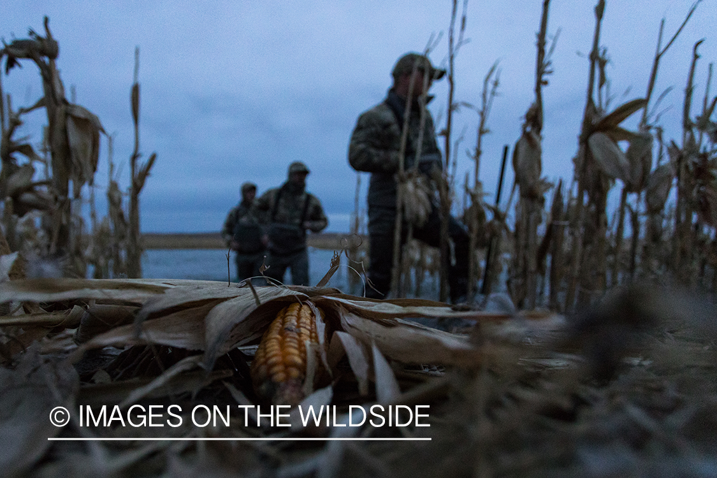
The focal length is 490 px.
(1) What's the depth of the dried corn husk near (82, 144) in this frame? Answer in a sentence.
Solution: The distance between the lens and the dried corn husk near (82, 144) is 1.43m.
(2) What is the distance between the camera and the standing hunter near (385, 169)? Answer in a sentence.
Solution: The camera is separated from the standing hunter near (385, 169) by 2.34m.
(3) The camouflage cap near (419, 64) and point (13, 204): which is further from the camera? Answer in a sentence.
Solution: Checking the camouflage cap near (419, 64) against point (13, 204), the farther from the camera turns out to be the camouflage cap near (419, 64).
